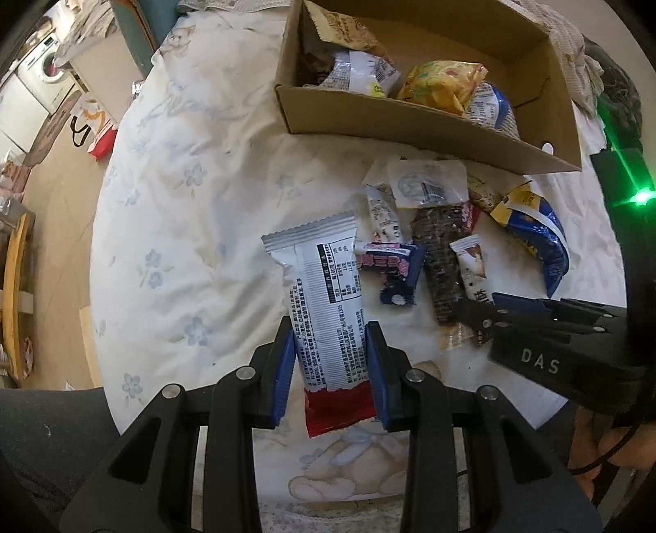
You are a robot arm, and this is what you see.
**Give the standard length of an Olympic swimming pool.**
50 metres

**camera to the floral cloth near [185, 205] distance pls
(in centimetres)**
17.8 cm.

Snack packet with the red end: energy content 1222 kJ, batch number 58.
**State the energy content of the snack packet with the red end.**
1222 kJ

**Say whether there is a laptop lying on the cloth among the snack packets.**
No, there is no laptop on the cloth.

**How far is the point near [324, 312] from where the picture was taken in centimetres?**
Roughly 10.7 cm from the viewpoint.

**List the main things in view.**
There are several snack packets, an open cardboard box, a flower-patterned cloth, black gripper parts, a person's hand, a green light and a washing machine in the background.

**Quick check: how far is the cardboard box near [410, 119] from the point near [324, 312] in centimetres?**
About 14.1 cm apart.

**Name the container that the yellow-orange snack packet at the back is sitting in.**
An open cardboard box

